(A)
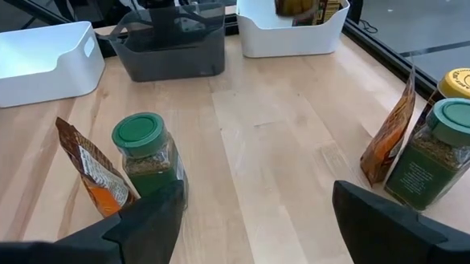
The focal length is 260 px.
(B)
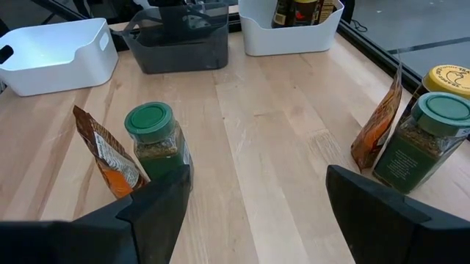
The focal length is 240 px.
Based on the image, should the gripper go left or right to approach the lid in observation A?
right
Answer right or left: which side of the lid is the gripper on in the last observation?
left
